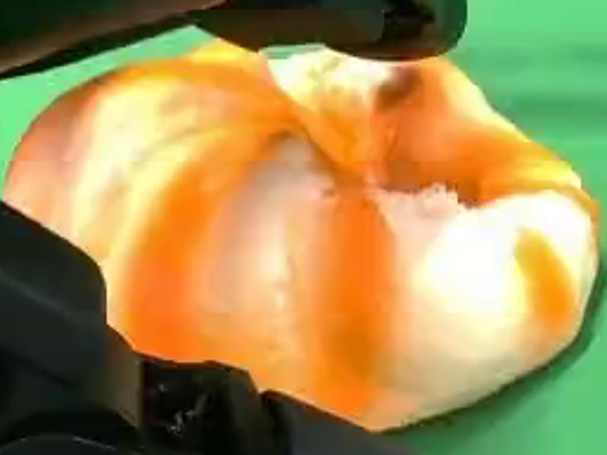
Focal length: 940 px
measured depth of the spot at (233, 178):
132mm
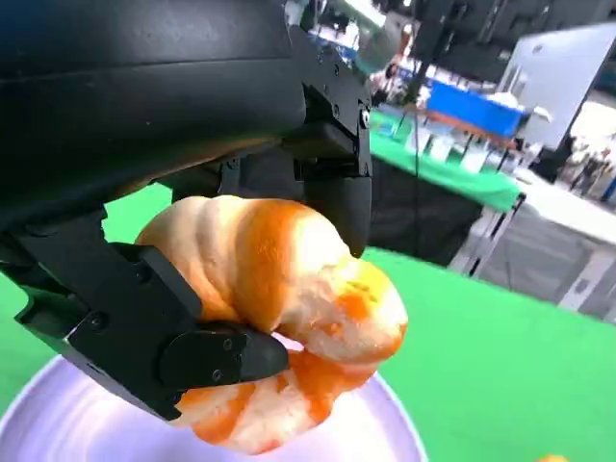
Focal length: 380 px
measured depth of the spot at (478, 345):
360mm
